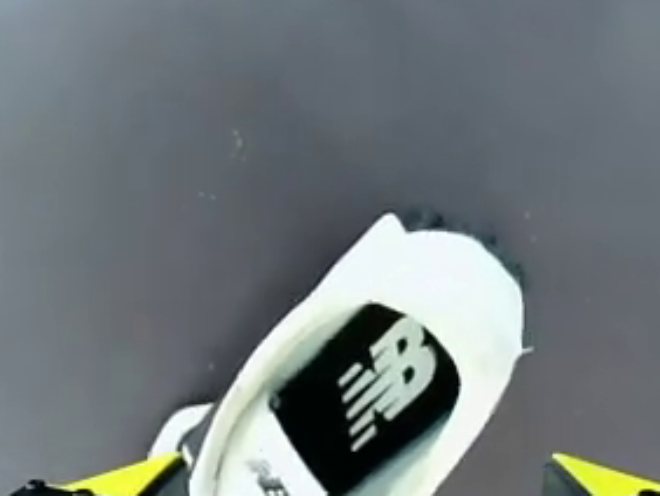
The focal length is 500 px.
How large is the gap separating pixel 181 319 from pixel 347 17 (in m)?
0.184

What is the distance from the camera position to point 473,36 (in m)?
0.233

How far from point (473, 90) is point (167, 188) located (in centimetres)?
16.9

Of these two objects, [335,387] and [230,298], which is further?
[230,298]

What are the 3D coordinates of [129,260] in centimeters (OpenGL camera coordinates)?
(-11.3, -0.6, -26.5)

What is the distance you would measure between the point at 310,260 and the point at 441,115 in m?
0.098

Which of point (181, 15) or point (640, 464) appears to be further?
point (181, 15)

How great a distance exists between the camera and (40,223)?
277mm

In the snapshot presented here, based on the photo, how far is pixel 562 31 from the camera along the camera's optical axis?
0.737 ft

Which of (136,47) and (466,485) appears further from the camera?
(136,47)

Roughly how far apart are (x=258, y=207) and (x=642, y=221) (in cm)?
19.9

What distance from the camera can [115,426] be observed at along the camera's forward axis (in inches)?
10.53

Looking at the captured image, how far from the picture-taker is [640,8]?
21.6 centimetres

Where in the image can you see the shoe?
[429,302]

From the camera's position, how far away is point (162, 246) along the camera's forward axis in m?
0.261

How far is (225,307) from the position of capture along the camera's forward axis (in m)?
0.255

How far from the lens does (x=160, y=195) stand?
262mm

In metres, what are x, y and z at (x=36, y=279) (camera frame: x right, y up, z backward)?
(-0.189, -0.018, -0.278)
